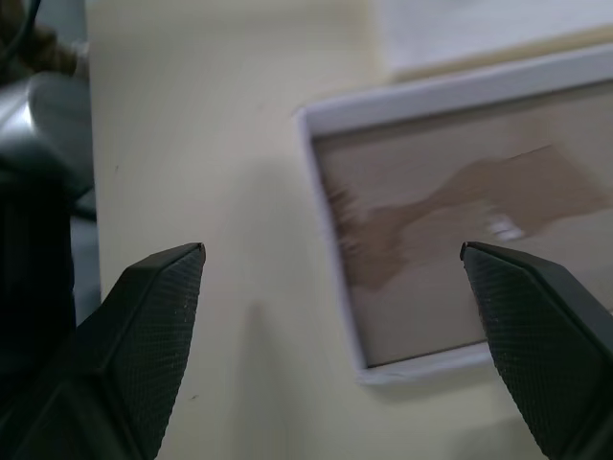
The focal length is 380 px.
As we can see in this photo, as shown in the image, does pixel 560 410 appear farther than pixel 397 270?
No

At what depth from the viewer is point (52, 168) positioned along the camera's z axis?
290mm

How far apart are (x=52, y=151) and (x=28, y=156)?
0.63 inches

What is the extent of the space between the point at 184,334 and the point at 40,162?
0.897 ft

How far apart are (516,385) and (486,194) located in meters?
0.084

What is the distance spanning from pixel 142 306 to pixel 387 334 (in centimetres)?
8.4

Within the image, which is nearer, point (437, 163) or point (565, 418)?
point (565, 418)

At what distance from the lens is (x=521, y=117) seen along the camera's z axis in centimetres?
15.2

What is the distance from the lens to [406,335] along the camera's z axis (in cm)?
12.3

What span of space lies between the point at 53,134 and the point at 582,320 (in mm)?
341

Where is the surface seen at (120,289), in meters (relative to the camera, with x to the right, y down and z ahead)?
(-0.034, 0.011, 0.070)

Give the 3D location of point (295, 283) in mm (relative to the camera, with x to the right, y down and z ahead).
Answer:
(-2, 19, 133)

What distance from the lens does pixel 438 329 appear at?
0.123m

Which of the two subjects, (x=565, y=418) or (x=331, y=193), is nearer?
(x=565, y=418)

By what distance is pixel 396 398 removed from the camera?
0.115 meters

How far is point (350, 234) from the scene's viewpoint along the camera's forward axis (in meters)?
0.137

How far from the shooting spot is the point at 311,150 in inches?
5.85

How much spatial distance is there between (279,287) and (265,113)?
72 mm

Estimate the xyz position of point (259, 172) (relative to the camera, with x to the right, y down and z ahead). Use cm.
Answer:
(-1.6, -2.2, 14.6)

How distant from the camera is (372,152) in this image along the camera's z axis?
0.485ft

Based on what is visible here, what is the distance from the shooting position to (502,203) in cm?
14.1
